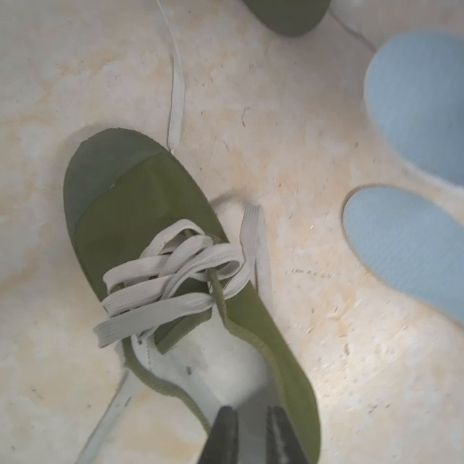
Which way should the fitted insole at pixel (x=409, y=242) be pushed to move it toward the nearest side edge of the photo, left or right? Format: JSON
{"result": "right"}
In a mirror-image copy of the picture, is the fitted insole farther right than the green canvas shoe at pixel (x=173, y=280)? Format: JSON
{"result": "no"}
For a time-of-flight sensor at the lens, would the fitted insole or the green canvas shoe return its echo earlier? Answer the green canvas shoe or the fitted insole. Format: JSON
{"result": "the green canvas shoe"}
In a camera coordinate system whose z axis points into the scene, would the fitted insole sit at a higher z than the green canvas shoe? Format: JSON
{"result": "yes"}
